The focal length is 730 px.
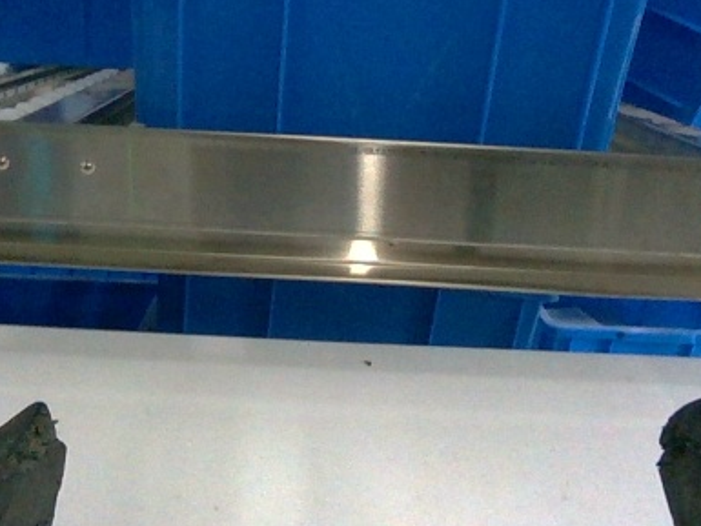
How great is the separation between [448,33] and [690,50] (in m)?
0.34

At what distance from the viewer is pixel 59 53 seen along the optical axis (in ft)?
2.96

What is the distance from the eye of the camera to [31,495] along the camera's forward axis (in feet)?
0.28

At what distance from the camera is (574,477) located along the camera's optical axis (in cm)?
48.4

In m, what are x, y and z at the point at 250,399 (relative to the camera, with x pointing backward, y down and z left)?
(-0.510, 0.096, 0.071)

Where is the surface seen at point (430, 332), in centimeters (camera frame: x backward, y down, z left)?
(-85.5, 8.0, -9.1)

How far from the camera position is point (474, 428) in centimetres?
51.1

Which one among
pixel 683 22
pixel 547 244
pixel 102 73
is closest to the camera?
pixel 547 244

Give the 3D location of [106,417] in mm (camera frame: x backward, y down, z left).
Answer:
(-480, 104, 164)

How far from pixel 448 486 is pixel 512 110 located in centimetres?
24.8

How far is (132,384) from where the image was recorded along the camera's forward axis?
0.51m

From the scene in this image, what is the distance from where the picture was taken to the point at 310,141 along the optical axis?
44.9 centimetres

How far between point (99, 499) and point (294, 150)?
0.788 ft

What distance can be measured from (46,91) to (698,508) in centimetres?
88.9

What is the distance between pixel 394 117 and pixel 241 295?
0.41 m

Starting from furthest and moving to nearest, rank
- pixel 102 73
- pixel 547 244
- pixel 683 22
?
pixel 102 73 → pixel 683 22 → pixel 547 244

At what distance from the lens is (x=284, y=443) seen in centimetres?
47.6

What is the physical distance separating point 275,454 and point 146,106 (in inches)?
9.56

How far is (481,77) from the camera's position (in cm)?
48.1

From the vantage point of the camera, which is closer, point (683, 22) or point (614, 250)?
point (614, 250)

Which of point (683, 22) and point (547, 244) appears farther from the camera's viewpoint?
point (683, 22)

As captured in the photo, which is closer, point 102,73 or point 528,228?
point 528,228

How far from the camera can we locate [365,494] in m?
0.45
